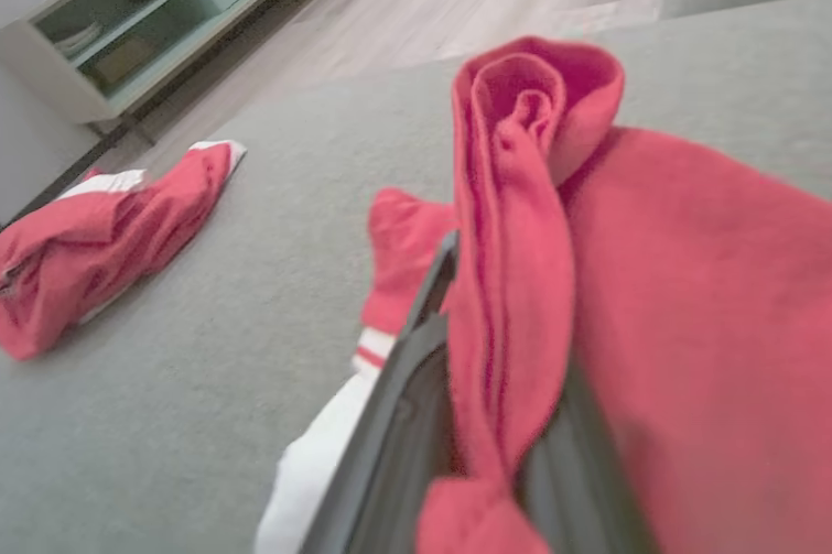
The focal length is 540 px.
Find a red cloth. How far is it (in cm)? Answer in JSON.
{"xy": [103, 238], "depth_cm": 31.6}
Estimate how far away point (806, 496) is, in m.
0.10
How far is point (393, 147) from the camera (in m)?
0.33
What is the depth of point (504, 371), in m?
0.08
